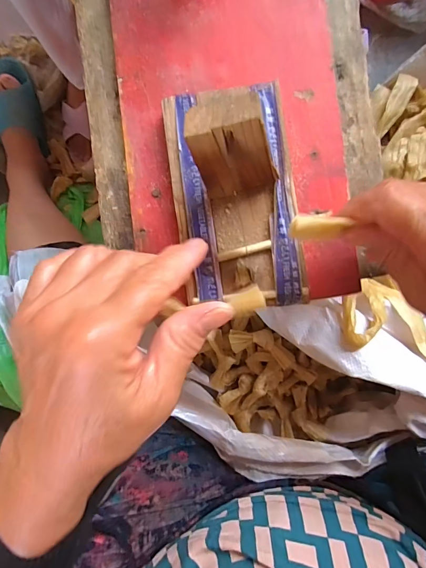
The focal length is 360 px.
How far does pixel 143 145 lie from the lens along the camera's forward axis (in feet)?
0.933

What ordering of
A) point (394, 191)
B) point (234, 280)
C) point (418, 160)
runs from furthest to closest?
point (418, 160), point (234, 280), point (394, 191)

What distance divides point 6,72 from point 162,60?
536 mm

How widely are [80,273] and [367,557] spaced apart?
0.302 meters

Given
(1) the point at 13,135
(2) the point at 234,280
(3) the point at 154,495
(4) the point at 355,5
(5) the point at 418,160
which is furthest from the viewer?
(1) the point at 13,135

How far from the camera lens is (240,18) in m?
0.278

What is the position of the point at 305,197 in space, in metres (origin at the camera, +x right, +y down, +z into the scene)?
(0.070, -0.066, 0.270)

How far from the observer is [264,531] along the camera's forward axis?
293 millimetres

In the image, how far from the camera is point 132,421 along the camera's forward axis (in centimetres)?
16.3

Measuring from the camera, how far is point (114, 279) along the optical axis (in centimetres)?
17.6

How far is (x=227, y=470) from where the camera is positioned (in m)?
0.401

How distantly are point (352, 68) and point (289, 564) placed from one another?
0.386 m

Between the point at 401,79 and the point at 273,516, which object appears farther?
the point at 401,79

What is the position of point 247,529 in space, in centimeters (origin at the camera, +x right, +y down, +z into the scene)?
(2.9, 20.6, 29.9)

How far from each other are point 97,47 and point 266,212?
209 mm

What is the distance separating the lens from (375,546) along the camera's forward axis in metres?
0.280

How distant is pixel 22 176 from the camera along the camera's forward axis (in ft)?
2.100

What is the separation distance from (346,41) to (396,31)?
55.5 centimetres

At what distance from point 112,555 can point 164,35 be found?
18.51 inches

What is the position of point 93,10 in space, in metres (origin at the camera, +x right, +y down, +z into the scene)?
(-0.102, -0.234, 0.304)

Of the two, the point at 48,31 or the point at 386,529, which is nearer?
the point at 386,529

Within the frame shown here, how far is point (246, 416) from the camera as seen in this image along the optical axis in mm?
455

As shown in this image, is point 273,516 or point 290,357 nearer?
point 273,516
